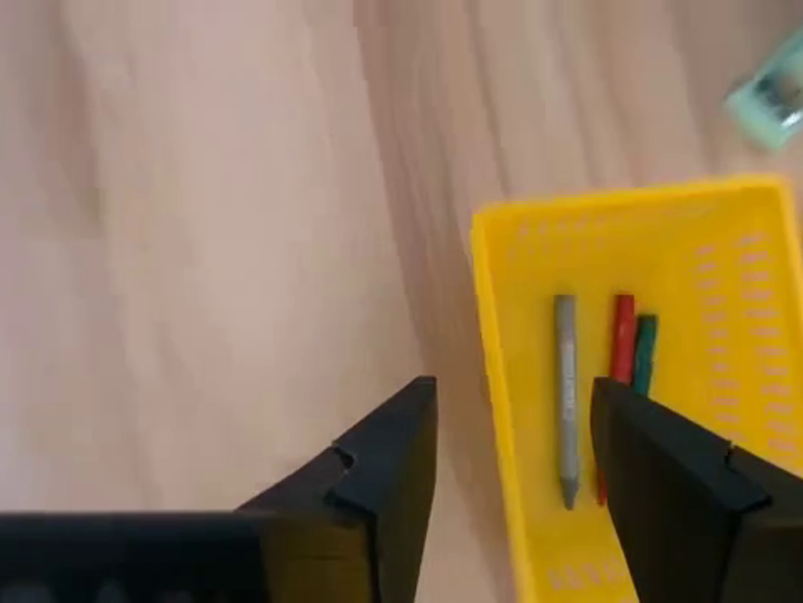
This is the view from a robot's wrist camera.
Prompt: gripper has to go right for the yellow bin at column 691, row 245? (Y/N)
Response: Y

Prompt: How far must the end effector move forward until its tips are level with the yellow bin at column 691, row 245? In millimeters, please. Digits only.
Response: 122

